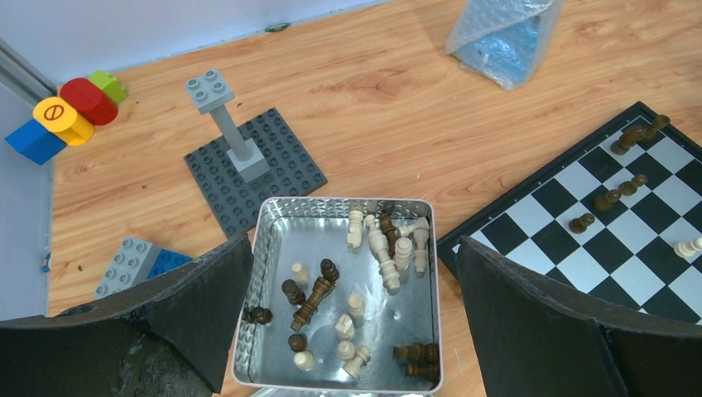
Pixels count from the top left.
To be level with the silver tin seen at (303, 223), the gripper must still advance 14.9cm.
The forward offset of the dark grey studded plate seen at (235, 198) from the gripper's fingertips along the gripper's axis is 17.7cm.
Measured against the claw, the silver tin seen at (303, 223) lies left.
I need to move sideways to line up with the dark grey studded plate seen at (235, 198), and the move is 13.7cm left.
